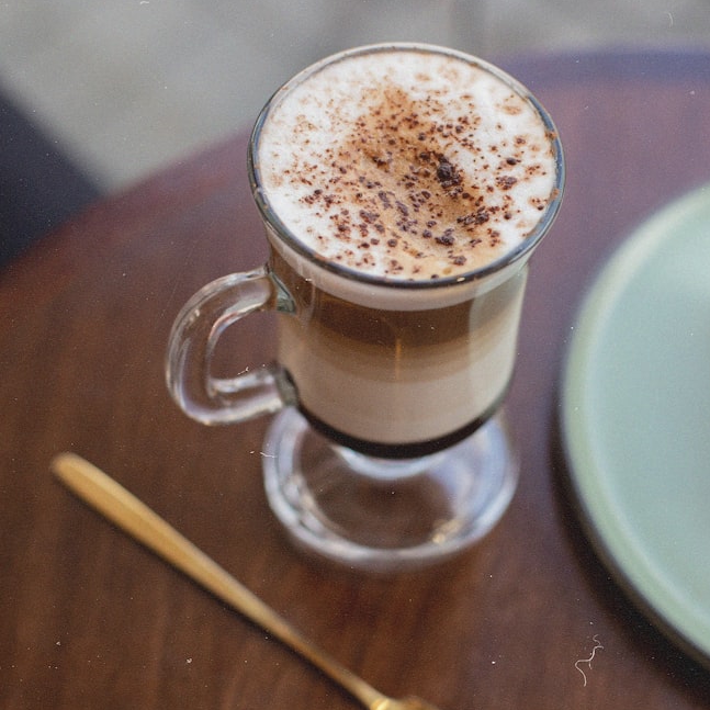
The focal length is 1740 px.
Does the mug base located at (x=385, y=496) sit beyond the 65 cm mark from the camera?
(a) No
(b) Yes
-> a
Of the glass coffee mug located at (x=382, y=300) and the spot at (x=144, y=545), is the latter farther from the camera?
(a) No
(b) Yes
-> b
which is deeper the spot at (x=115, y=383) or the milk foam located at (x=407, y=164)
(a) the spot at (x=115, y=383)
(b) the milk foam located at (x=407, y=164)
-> a
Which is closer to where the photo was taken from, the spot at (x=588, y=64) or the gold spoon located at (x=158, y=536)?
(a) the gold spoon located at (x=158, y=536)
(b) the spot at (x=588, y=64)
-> a
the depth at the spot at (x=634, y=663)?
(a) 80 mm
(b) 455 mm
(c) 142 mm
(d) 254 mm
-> b
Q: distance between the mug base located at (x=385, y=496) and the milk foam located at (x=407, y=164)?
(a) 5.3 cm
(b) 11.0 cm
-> b
